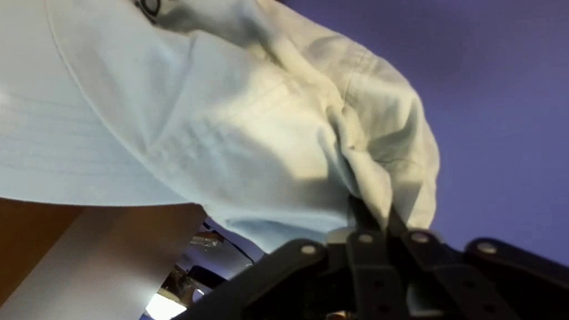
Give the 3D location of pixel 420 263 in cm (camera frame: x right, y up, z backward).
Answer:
(3.8, -2.9, -11.2)

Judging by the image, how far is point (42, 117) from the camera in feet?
0.68

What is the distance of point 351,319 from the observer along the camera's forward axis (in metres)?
0.09

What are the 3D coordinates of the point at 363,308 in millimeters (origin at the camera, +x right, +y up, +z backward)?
(17, -33, -88)

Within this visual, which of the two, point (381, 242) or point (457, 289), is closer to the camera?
point (457, 289)

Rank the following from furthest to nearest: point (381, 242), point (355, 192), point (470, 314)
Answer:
1. point (355, 192)
2. point (381, 242)
3. point (470, 314)

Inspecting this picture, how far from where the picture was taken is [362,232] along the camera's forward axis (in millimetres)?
129

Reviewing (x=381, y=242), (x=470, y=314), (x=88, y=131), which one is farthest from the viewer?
(x=88, y=131)

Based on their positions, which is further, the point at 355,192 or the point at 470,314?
the point at 355,192

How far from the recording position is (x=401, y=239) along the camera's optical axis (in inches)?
5.00

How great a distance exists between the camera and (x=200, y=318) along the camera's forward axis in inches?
3.59

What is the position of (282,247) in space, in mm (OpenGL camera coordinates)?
(-1, -26, -121)

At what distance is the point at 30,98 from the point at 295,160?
0.14 m

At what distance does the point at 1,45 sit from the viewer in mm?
208

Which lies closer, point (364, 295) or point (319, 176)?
point (364, 295)

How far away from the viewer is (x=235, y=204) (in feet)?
0.62

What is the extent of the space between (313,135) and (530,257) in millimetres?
98

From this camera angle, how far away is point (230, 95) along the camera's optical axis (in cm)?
18.8

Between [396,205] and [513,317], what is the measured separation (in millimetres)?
86

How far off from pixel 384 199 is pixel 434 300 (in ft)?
0.20

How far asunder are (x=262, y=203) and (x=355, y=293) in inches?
3.90

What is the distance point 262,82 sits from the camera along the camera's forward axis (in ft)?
0.61

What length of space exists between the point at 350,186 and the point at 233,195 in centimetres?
5.6
